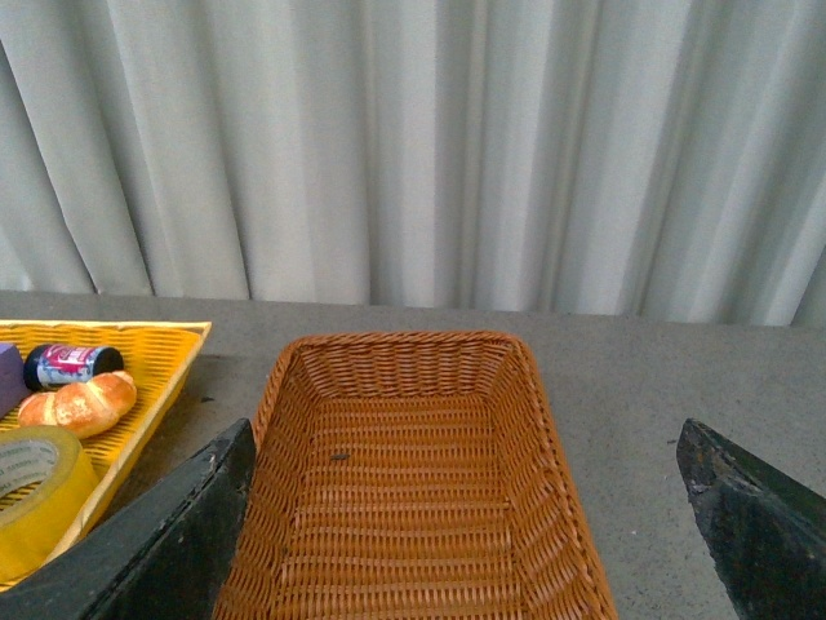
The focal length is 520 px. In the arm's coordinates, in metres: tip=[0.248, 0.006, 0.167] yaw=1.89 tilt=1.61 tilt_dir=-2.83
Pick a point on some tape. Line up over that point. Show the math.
Tape: pixel (44, 455)
Where the gripper would land: below the image
Gap right in the image ~ -0.304 m
Gap up in the image ~ 0.225 m
Image right, in the arm's axes = (cos(yaw), sin(yaw)) = (cos(1.89), sin(1.89)) = (-0.314, 0.949)
Image up, in the arm's axes = (-sin(yaw), cos(yaw)) = (-0.949, -0.314)
Move = gap right * image right + gap up * image up = -0.304 * (-0.314, 0.949) + 0.225 * (-0.949, -0.314) = (-0.118, -0.359) m
New position = tip + move = (0.248, 0.006) + (-0.118, -0.359) = (0.130, -0.353) m
Distance to move = sqrt((-0.118)**2 + (-0.359)**2) = 0.378 m
Lined up before the move (within 0.02 m)? 0.378 >= 0.02, so no
